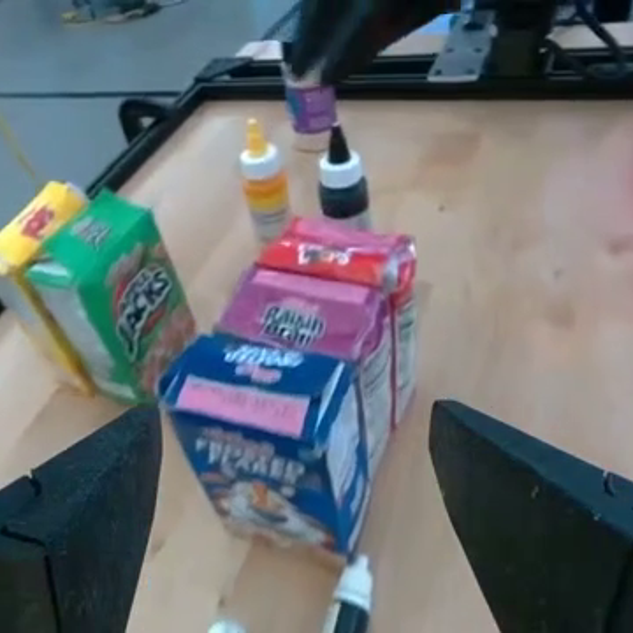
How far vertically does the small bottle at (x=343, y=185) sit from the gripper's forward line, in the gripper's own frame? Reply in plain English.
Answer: Seen from the wrist camera, the small bottle at (x=343, y=185) sits off the gripper axis vertically, at 1.2 cm up.
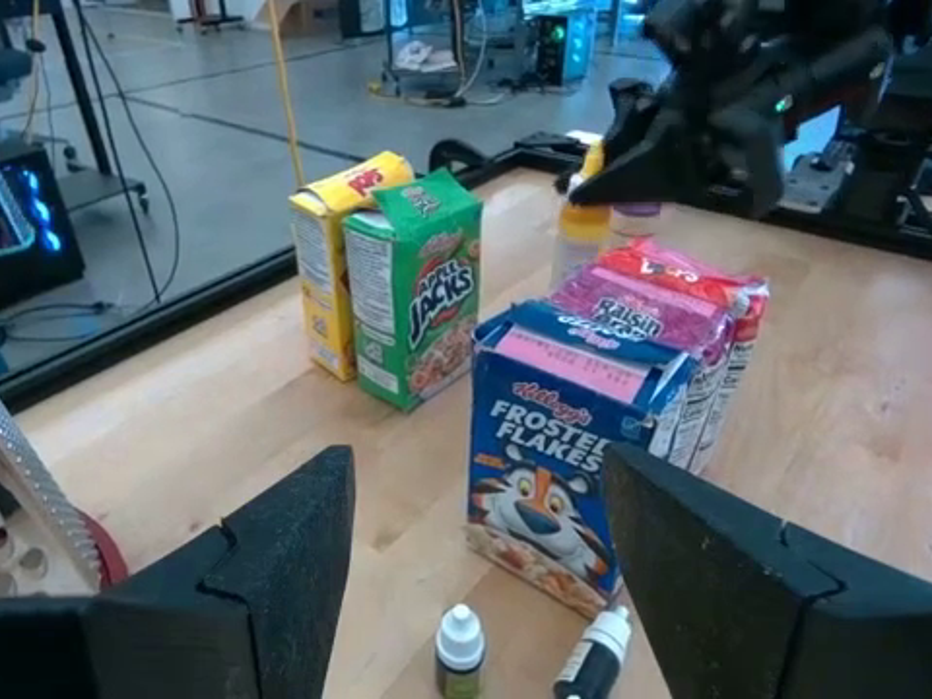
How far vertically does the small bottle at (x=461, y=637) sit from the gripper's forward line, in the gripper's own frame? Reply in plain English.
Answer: Seen from the wrist camera, the small bottle at (x=461, y=637) sits off the gripper axis vertically, at 11.8 cm down.
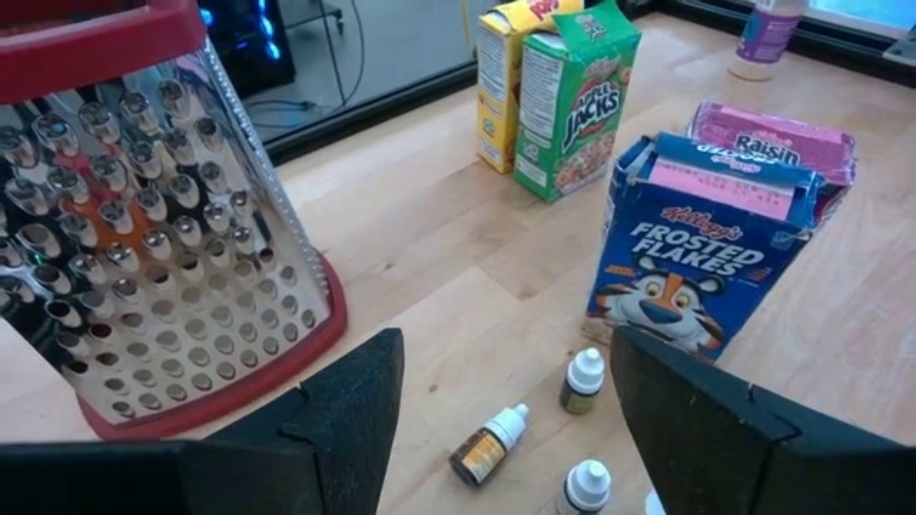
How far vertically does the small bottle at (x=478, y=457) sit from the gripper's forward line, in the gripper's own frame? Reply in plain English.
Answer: Seen from the wrist camera, the small bottle at (x=478, y=457) sits off the gripper axis vertically, at 10.6 cm down.
